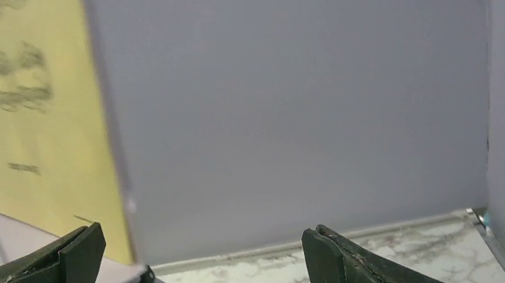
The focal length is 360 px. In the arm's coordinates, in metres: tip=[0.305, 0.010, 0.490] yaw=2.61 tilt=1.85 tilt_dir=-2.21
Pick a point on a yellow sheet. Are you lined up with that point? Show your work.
Yellow sheet: at (29, 108)
Spot straight below the gripper: below the image
Offset right in the image ≈ -0.084 m
Offset up in the image ≈ 0.075 m
Image right, in the arm's axes = (cos(yaw), sin(yaw)) = (cos(2.61), sin(2.61)) = (-0.862, 0.507)
Image up, in the arm's axes = (-sin(yaw), cos(yaw)) = (-0.507, -0.862)
Move = offset right · image right + offset up · image up = -0.084 · (-0.862, 0.507) + 0.075 · (-0.507, -0.862) = (0.034, -0.107) m
Goal = tip + move = (0.305, 0.010) + (0.034, -0.107) = (0.339, -0.097) m
Length of the move = √(0.034² + (-0.107)²) = 0.112 m
Lined up (within 0.02 m)? 0.112 ≥ 0.02, so no
